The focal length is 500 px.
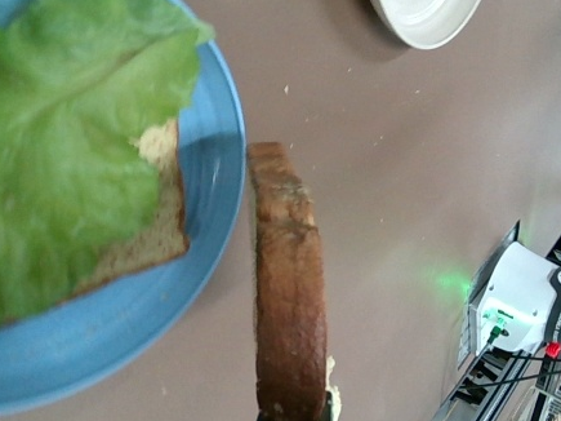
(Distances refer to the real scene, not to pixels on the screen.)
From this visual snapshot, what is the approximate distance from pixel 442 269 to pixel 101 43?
55.3 centimetres

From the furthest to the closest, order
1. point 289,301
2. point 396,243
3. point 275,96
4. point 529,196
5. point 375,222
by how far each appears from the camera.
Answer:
point 529,196, point 396,243, point 375,222, point 275,96, point 289,301

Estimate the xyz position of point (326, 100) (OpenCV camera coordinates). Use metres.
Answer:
(0.034, -0.080, 0.364)

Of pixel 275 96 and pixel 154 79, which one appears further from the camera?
pixel 275 96

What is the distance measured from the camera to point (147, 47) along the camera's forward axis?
22.5cm

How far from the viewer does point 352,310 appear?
19.75 inches

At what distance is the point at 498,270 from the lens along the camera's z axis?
80.7 cm

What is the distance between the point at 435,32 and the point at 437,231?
0.27 m

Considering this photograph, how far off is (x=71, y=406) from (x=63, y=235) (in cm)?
13.2

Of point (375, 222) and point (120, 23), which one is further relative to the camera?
point (375, 222)

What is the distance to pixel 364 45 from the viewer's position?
0.38 m

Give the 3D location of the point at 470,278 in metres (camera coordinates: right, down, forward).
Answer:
(0.304, 0.108, 0.772)

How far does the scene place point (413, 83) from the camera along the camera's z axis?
445 mm

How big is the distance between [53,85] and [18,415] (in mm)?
175

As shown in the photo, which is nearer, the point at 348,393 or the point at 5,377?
the point at 5,377

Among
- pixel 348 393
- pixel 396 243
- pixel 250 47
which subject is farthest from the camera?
pixel 348 393

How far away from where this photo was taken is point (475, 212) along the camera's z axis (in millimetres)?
684

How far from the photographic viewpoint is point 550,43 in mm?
686

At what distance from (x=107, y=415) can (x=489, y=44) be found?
508 mm

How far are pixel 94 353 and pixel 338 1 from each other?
265mm

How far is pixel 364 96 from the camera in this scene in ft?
1.30

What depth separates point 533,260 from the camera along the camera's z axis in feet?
2.65

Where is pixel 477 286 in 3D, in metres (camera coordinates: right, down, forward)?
(0.338, 0.129, 0.824)
